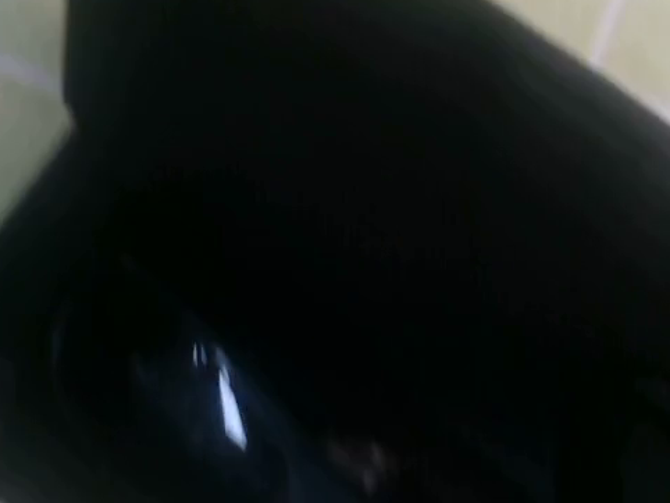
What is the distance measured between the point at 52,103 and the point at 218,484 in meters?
0.10

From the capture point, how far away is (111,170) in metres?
0.18

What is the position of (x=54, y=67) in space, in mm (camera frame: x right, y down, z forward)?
(-65, -43, 197)

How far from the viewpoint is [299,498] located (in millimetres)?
173

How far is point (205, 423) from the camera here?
0.578ft

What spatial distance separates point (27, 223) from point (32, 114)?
26mm

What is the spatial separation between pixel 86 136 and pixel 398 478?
101 millimetres

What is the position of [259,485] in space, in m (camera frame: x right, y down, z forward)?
(-0.016, 0.049, 0.174)

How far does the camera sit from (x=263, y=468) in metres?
0.17

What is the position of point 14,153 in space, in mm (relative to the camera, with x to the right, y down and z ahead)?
(-74, -23, 196)

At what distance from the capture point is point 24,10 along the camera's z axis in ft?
0.66

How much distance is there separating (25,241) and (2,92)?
0.120 feet

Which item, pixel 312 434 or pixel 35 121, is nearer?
pixel 312 434

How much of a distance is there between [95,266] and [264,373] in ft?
0.15

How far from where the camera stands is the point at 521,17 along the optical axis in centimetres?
18.7

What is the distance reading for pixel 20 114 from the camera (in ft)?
0.65

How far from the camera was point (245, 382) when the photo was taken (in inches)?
6.98

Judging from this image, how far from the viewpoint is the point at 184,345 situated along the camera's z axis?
179 millimetres

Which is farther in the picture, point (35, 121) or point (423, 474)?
point (35, 121)

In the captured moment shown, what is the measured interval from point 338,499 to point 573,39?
0.360ft
